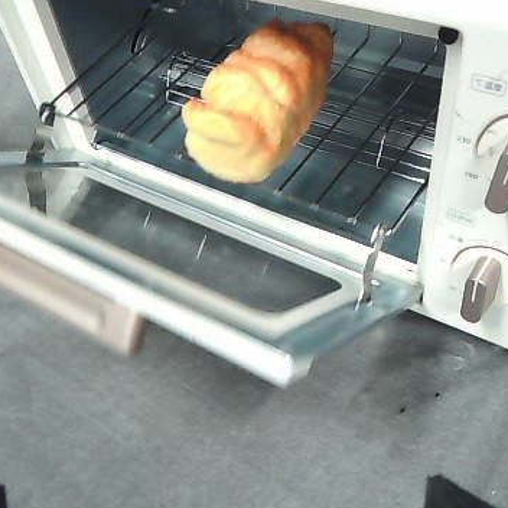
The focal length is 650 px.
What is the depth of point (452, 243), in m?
0.324
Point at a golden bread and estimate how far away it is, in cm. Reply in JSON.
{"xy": [259, 97], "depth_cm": 35.8}
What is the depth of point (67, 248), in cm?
32.3
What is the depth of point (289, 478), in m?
0.362
